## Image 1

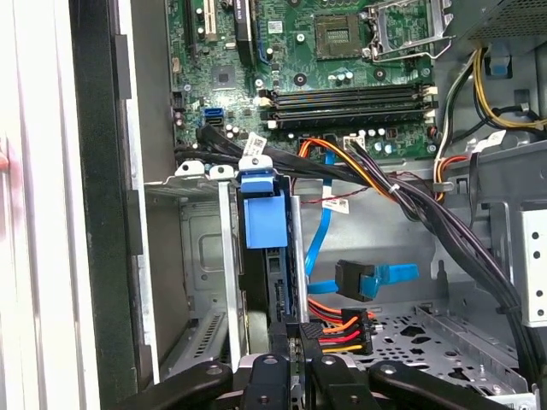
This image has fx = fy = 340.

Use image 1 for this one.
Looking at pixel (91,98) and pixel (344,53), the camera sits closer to pixel (91,98).
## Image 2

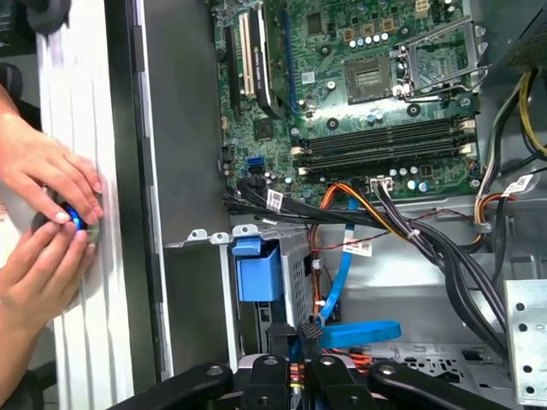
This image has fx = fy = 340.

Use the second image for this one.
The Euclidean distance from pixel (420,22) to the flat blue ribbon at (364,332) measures 286 mm.
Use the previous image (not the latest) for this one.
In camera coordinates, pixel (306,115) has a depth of 302 mm.
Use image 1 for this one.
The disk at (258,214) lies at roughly 176 mm from the camera.
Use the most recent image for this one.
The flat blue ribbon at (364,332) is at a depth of 175 mm.
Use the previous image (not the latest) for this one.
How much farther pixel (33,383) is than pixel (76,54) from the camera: 177 mm.
